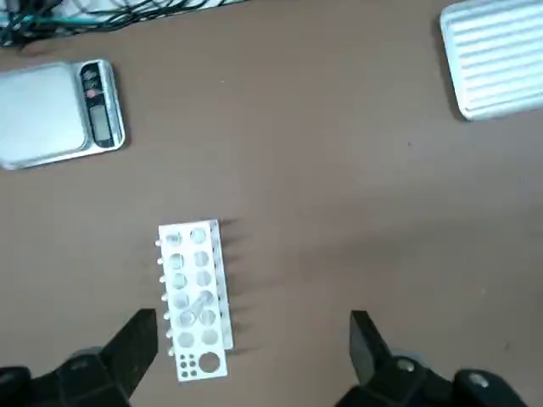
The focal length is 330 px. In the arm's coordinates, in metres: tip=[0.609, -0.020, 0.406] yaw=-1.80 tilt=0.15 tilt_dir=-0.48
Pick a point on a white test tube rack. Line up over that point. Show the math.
White test tube rack: at (193, 297)
Going straight down, the gripper lands at: (263, 242)
Error right in the image ~ -0.098 m
Error up in the image ~ -0.069 m
Image right, in the arm's axes = (cos(yaw), sin(yaw)) = (cos(-1.80), sin(-1.80)) = (-0.227, -0.974)
Image up, in the arm's axes = (-sin(yaw), cos(yaw)) = (0.974, -0.227)
Move = error right * image right + error up * image up = -0.098 * (-0.227, -0.974) + (-0.069) * (0.974, -0.227) = (-0.045, 0.111) m
New position = tip + move = (0.609, -0.020) + (-0.045, 0.111) = (0.564, 0.091) m
Length of the move = sqrt((-0.045)**2 + 0.111**2) = 0.120 m
Lined up already (within 0.02 m)? 0.120 >= 0.02, so no
